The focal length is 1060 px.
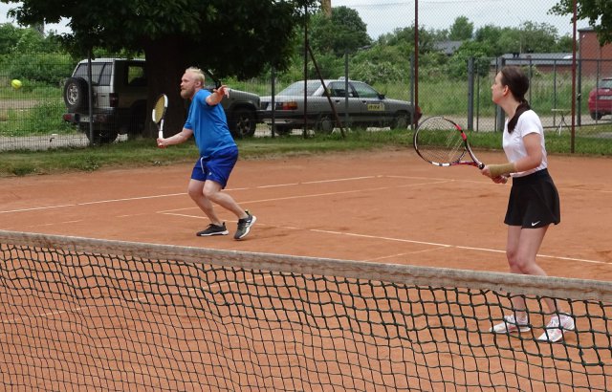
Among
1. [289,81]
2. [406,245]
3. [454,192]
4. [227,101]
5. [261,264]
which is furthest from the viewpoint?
[289,81]

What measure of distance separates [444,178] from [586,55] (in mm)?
23198

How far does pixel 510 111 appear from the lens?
20.0 feet

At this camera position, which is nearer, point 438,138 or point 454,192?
point 438,138

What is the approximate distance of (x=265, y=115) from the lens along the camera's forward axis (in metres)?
23.4

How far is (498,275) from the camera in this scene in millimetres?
3645

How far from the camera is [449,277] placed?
12.5 ft

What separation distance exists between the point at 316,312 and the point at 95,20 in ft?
41.5

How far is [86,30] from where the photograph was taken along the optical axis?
19188 millimetres

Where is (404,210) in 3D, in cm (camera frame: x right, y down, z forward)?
(112, 17, 1198)

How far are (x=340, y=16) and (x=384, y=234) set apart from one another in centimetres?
6270

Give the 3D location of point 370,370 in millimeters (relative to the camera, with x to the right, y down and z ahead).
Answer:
(316, 853, 5176)

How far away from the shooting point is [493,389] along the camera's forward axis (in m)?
5.07

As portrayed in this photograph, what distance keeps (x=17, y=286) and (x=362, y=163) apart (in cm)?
1132

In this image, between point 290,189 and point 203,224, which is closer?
point 203,224

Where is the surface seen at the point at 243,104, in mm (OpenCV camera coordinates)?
(-1371, -1999, 23172)

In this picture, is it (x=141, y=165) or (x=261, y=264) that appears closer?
(x=261, y=264)

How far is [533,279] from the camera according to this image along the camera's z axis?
3.60 metres

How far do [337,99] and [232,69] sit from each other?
12.4 feet

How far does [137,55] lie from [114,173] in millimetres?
6678

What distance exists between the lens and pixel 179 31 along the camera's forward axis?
1883 cm

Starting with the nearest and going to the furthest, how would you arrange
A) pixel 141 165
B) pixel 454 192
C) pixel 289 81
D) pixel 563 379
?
pixel 563 379
pixel 454 192
pixel 141 165
pixel 289 81

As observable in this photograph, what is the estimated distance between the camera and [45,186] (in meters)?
15.0
